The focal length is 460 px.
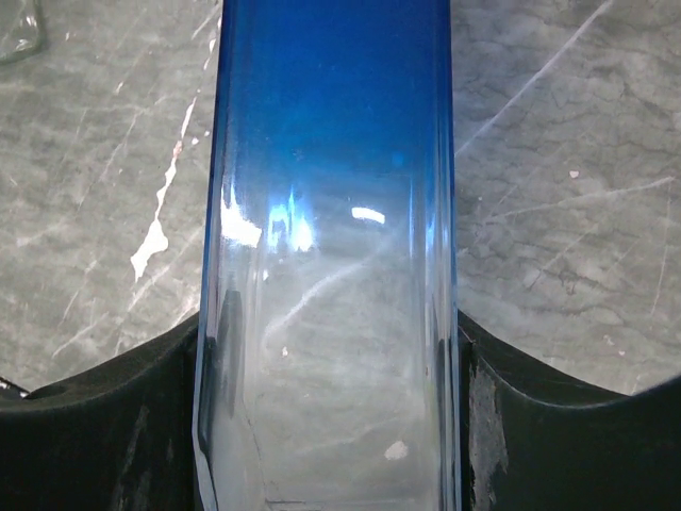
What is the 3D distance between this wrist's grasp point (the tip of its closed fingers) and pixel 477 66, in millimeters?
162

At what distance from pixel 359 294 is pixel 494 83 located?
0.585 ft

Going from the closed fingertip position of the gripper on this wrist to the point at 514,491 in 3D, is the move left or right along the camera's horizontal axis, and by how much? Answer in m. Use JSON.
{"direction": "right", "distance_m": 0.028}

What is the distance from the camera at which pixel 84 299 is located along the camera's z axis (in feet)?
0.970

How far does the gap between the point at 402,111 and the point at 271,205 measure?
39mm

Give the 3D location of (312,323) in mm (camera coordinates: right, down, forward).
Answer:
(-6, 16, 107)

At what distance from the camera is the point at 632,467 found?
0.148ft

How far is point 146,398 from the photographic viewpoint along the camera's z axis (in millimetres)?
83

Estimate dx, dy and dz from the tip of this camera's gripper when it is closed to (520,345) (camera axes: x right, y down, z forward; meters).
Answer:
(0.097, 0.030, 0.094)

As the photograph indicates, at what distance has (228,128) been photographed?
111 mm

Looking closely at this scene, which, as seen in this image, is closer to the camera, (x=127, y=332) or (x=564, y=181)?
(x=564, y=181)

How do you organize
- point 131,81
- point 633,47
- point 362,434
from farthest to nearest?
point 131,81 → point 633,47 → point 362,434

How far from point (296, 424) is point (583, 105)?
0.702 feet

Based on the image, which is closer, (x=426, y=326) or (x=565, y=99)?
(x=426, y=326)

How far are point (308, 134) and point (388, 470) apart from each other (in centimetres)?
7.9

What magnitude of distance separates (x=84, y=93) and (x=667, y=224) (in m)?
0.336

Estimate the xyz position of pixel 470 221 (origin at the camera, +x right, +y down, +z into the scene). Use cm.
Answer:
(6.9, -1.8, 24.4)

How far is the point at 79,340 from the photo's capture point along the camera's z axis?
0.299 m

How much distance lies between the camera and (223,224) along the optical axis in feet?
0.357

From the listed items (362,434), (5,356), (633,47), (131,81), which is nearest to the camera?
(362,434)

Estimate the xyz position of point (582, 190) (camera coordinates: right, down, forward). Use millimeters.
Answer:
(124, -33, 231)

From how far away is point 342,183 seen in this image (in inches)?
4.33

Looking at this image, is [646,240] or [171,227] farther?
[171,227]

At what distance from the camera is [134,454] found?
0.079 meters

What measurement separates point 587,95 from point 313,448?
0.218 m

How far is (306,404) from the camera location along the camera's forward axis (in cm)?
10.5

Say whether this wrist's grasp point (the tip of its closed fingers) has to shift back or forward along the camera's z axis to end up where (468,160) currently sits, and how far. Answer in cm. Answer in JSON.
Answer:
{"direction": "forward", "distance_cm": 9.2}
